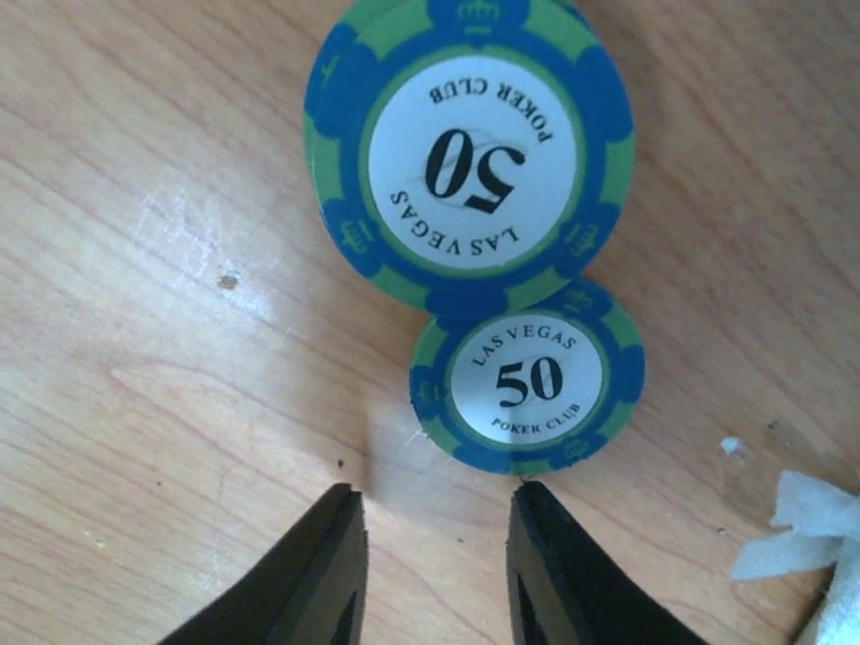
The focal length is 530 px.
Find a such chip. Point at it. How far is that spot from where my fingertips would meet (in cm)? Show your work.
Where the fingertips would meet: at (436, 508), depth ~ 9.5 cm
Such chip: at (524, 393), depth ~ 9.0 cm
Ahead = object depth - fingertip depth = 9.0 - 9.5 = -0.5 cm
Right of the fingertips ~ 1.5 cm
Down from the fingertips ~ -2.2 cm
Straight-line distance = sqrt(ahead**2 + right**2 + down**2) = sqrt((-0.5)**2 + 1.5**2 + (-2.2)**2) = 2.7 cm
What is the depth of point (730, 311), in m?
0.087
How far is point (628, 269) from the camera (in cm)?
8.4
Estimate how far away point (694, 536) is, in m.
0.107
